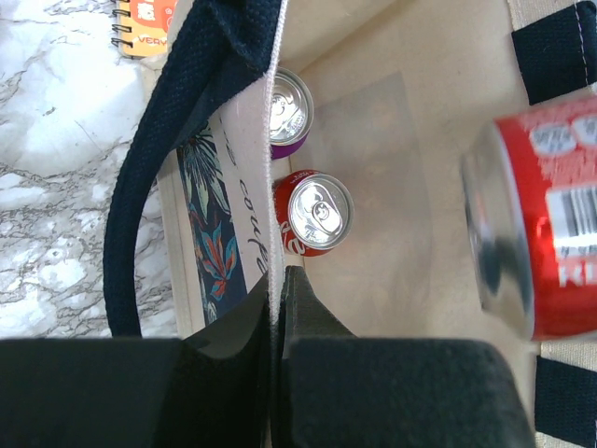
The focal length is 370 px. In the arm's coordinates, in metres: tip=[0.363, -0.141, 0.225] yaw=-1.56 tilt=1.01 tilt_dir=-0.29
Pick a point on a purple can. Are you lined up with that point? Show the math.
Purple can: pixel (289, 107)
Where the gripper would land if lowered vertically: (197, 264)
Error right in the picture ~ 0.041 m
Error up in the picture ~ 0.109 m
Picture right, in the arm's axes = (cos(yaw), sin(yaw)) = (cos(-1.56), sin(-1.56)) = (0.011, -1.000)
Picture up, in the arm's axes = (-sin(yaw), cos(yaw)) = (1.000, 0.011)
Move = error right * picture right + error up * picture up = 0.041 * (0.011, -1.000) + 0.109 * (1.000, 0.011) = (0.109, -0.040) m
Goal = tip + move = (0.363, -0.141) + (0.109, -0.040) = (0.472, -0.181) m
Length of the move = sqrt(0.109**2 + (-0.040)**2) = 0.116 m
Lined up (within 0.02 m)? 0.116 >= 0.02, so no
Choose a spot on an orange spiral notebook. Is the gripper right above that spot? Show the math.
Orange spiral notebook: pixel (149, 22)
Where the gripper would land if lowered vertically: (197, 264)
Error right in the picture ~ -0.047 m
Error up in the picture ~ 0.206 m
Picture right, in the arm's axes = (cos(yaw), sin(yaw)) = (cos(-1.56), sin(-1.56)) = (0.011, -1.000)
Picture up, in the arm's axes = (-sin(yaw), cos(yaw)) = (1.000, 0.011)
Move = error right * picture right + error up * picture up = -0.047 * (0.011, -1.000) + 0.206 * (1.000, 0.011) = (0.205, 0.049) m
Goal = tip + move = (0.363, -0.141) + (0.205, 0.049) = (0.568, -0.092) m
Length of the move = sqrt(0.205**2 + 0.049**2) = 0.211 m
Lined up (within 0.02 m)? 0.211 >= 0.02, so no
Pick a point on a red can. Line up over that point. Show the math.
Red can: pixel (316, 214)
Where the gripper would land if lowered vertically: (197, 264)
Error right in the picture ~ 0.063 m
Error up in the picture ~ 0.036 m
Picture right, in the arm's axes = (cos(yaw), sin(yaw)) = (cos(-1.56), sin(-1.56)) = (0.011, -1.000)
Picture up, in the arm's axes = (-sin(yaw), cos(yaw)) = (1.000, 0.011)
Move = error right * picture right + error up * picture up = 0.063 * (0.011, -1.000) + 0.036 * (1.000, 0.011) = (0.037, -0.063) m
Goal = tip + move = (0.363, -0.141) + (0.037, -0.063) = (0.400, -0.204) m
Length of the move = sqrt(0.037**2 + (-0.063)**2) = 0.073 m
Lined up already (within 0.02 m)? 0.073 >= 0.02, so no
